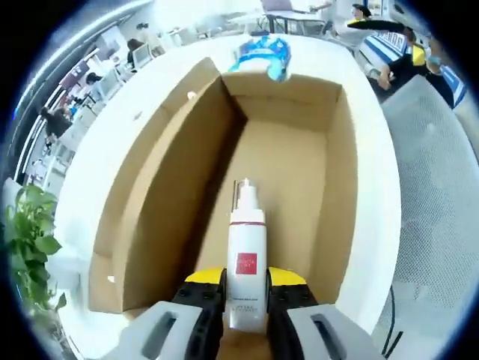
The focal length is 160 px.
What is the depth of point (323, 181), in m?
0.183
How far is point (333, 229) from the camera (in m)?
0.117
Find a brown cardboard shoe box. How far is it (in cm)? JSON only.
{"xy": [168, 176], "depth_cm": 13.4}
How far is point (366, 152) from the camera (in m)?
0.188
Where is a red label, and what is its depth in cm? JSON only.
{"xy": [246, 255], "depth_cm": 10.0}
